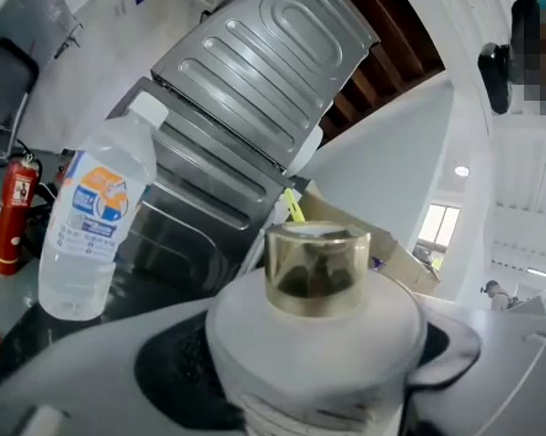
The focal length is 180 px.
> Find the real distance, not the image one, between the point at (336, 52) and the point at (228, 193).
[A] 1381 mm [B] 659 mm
B
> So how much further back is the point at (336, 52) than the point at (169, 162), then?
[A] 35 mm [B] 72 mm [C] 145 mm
B
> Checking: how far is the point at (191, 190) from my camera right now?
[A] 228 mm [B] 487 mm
B
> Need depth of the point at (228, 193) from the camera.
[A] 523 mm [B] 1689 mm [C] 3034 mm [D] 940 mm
A
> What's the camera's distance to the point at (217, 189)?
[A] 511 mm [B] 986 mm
A
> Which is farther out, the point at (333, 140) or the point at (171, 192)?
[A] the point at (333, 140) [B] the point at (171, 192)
A
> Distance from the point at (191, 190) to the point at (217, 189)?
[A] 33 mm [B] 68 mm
B
